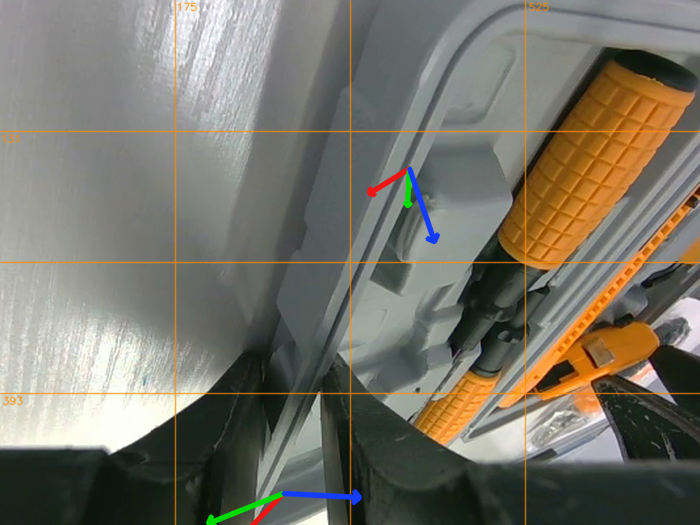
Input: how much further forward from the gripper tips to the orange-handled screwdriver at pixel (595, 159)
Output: Approximately 2.2 centimeters.
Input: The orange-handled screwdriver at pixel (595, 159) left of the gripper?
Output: No.
